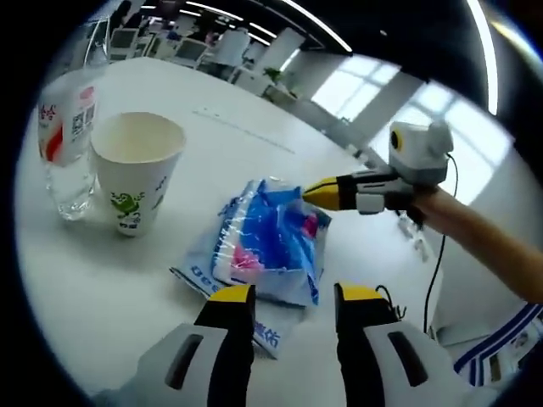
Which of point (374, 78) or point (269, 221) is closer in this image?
point (269, 221)

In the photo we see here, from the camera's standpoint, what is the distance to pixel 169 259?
11.9cm

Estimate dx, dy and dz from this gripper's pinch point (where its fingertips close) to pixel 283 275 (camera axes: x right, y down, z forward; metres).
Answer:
(-0.002, 0.009, 0.026)

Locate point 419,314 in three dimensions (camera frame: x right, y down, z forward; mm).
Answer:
(335, 272, 309)

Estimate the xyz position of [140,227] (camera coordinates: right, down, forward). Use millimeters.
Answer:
(-117, 15, 105)

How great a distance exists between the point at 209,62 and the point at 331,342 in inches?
117.72

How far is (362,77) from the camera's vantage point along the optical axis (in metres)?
2.78

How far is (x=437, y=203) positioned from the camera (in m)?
0.16

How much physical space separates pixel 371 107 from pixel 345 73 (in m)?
1.44

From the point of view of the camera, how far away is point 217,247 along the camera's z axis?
14.6cm

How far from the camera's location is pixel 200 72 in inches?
24.03

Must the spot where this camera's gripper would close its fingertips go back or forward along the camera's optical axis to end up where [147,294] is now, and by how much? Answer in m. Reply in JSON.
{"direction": "back", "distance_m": 0.035}

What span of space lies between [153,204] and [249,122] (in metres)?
0.41

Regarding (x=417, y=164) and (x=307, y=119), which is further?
(x=307, y=119)

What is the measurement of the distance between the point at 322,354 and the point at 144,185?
0.21m

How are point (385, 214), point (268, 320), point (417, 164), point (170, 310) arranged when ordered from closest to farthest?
1. point (170, 310)
2. point (268, 320)
3. point (417, 164)
4. point (385, 214)

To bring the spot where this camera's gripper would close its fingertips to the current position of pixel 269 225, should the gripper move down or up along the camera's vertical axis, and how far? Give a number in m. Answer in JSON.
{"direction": "up", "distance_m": 0.033}

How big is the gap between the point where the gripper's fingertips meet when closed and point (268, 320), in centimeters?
4.7

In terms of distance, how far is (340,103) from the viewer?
318.4cm

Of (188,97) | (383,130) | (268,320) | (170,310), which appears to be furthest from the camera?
(383,130)

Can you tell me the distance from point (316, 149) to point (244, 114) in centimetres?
31.8

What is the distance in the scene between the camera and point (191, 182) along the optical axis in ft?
0.62

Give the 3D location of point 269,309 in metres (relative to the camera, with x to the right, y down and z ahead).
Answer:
(-0.017, 0.088, 0.139)

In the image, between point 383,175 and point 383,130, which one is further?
point 383,130

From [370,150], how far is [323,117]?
38.41 inches

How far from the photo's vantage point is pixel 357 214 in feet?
1.49

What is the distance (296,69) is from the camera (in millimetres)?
4327
